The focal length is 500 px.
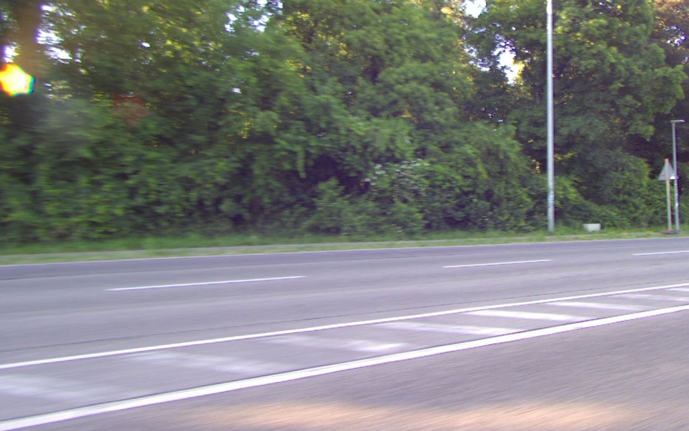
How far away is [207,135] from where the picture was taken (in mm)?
17124

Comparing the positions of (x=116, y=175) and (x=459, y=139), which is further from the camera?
(x=459, y=139)

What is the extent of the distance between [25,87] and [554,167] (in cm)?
2199

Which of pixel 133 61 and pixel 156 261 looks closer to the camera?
pixel 156 261

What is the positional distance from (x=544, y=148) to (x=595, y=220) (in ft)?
13.7

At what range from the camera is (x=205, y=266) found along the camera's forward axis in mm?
9617

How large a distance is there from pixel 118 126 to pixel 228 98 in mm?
3386

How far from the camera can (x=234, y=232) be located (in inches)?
659

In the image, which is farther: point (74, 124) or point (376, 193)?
point (376, 193)

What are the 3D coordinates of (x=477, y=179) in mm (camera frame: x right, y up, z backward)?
(5448, 1431, -19890)

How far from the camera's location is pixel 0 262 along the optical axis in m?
10.1

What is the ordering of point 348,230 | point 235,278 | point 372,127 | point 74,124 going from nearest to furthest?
point 235,278, point 74,124, point 348,230, point 372,127

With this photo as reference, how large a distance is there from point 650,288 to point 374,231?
1124cm

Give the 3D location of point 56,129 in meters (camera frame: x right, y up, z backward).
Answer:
(-8.09, 2.37, -14.89)

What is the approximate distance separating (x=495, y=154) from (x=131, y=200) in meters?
13.8

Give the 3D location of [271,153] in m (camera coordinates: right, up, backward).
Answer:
(-2.41, 2.00, -16.93)

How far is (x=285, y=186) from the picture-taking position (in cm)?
1827

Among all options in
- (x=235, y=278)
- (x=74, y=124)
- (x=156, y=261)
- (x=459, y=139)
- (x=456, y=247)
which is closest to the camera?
(x=235, y=278)

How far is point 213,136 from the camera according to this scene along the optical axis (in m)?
17.2

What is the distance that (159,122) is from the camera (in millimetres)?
16926

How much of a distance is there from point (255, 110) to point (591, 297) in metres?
14.9

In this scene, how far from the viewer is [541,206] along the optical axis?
21.8 m

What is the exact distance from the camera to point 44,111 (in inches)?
607
